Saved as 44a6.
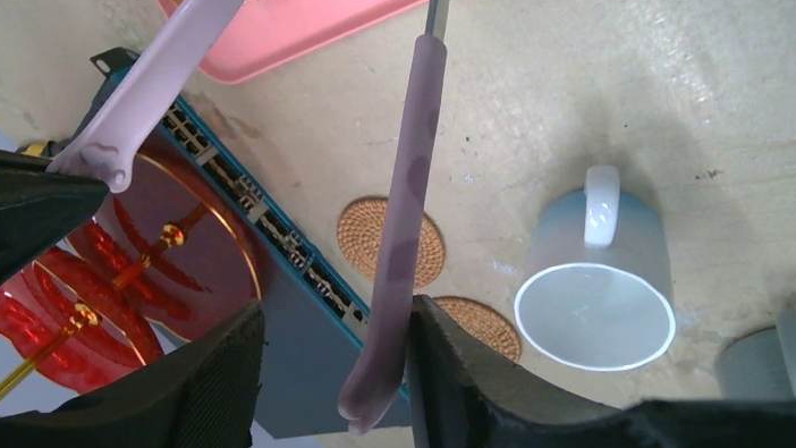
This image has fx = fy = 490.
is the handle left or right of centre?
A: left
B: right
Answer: B
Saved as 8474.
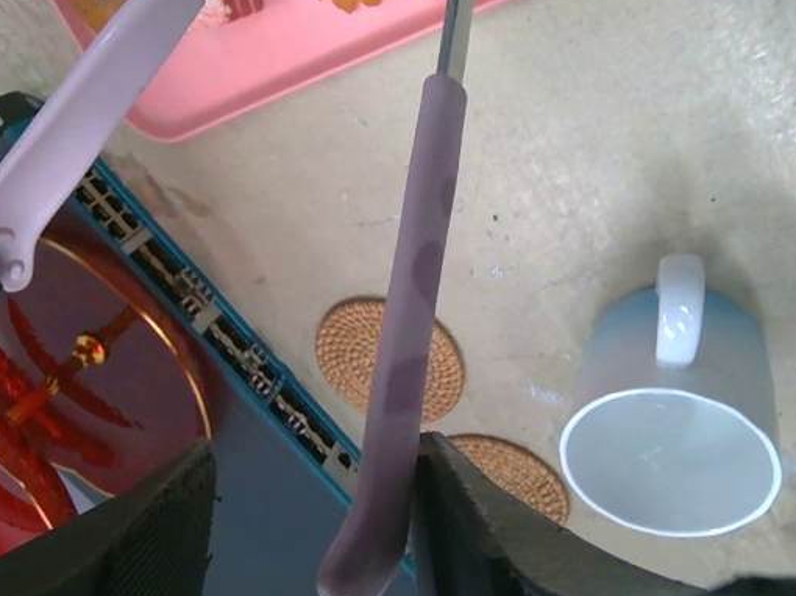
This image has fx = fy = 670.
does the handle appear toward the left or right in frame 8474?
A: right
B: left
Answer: A
